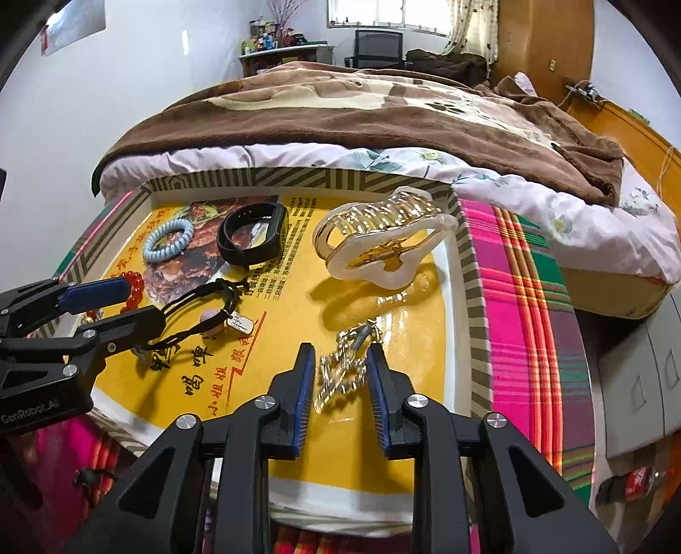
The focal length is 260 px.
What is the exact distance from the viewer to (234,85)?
68.3 cm

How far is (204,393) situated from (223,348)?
0.03 m

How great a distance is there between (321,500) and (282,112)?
73.8 cm

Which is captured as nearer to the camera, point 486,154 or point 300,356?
point 300,356

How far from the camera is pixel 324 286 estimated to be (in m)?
0.17

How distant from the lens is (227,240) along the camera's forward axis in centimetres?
17.4

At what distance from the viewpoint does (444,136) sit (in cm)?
48.5

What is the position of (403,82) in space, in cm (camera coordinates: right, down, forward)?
(34.8, -109.0, 106.0)

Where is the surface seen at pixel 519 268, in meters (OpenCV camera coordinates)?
(0.151, -0.015, 0.182)

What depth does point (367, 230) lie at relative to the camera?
5.30 inches

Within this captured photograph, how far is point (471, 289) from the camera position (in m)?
0.14

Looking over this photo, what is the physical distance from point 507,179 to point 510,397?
1.312 feet

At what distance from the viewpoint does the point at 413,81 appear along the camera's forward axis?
109.2 centimetres

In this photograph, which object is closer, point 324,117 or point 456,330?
point 456,330

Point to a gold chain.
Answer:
(345, 369)

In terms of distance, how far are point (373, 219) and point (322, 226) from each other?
0.095 feet

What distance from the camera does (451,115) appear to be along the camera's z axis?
61.5 cm

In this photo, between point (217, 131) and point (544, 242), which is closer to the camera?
point (544, 242)
